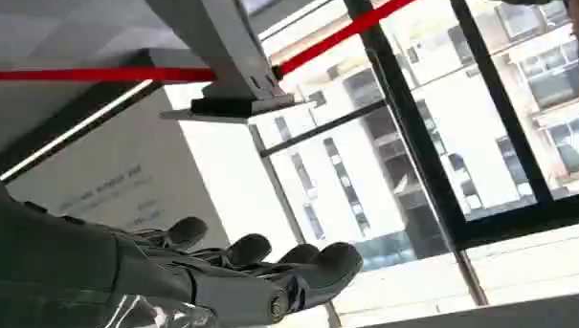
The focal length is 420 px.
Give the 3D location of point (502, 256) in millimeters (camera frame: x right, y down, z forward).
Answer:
(1533, 670, 3163)

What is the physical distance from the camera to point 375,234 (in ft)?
11.166

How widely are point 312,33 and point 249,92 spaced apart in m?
2.384

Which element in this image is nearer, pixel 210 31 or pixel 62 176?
pixel 210 31

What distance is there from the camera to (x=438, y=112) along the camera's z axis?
10.151ft

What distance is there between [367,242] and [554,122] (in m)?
1.540

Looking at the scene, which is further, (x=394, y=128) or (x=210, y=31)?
(x=394, y=128)

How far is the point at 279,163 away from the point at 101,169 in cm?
151.3

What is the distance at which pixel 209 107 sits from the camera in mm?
1166

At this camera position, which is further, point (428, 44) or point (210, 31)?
point (428, 44)

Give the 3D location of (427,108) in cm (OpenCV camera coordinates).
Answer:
(99.6, -40.8, 311.9)

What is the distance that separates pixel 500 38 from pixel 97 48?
2.707 metres

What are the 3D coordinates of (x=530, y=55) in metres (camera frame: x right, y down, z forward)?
(1.590, -0.721, 2.871)

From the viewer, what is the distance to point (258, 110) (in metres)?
1.149

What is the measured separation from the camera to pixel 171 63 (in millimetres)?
3117

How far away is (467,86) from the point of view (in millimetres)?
3003

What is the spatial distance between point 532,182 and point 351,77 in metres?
1.437

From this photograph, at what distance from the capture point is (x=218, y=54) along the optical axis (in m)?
1.196

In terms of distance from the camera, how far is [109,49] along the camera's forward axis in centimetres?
267.6

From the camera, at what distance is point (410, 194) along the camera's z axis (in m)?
3.265

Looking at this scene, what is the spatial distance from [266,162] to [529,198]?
6.474 feet
